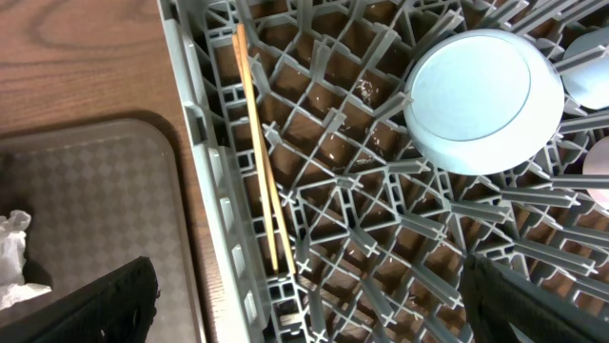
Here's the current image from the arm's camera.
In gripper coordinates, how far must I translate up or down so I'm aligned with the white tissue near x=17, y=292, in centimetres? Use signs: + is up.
-16
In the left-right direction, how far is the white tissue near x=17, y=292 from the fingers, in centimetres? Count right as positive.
-28
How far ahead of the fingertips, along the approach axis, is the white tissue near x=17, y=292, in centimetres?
15
